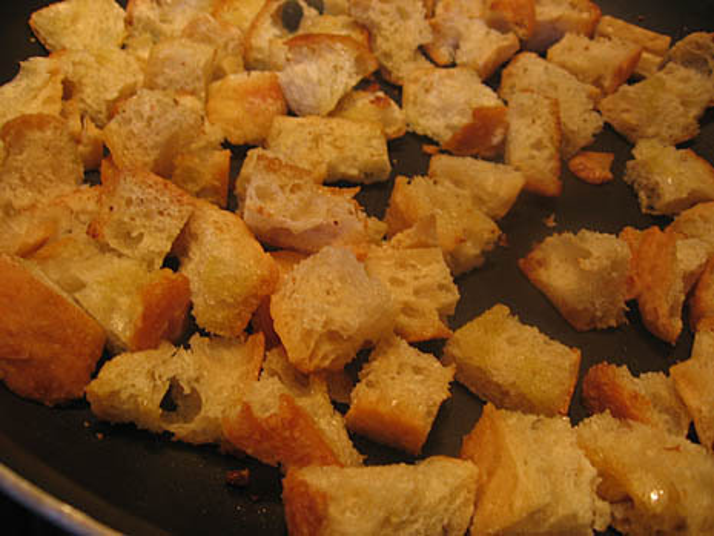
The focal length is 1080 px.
If I'm looking through this camera, how far away is the small bread fragment at (178, 384)? -> Around 19.9 cm.
The bread cube at (532, 476) — how wide is it in reality? -> That'd be about 2.4 cm.
Please, the length of the small bread fragment at (178, 384)? -> Around 3.2 cm long.
How long is the pale bread cube at (513, 363)? -> Approximately 2.6 cm.
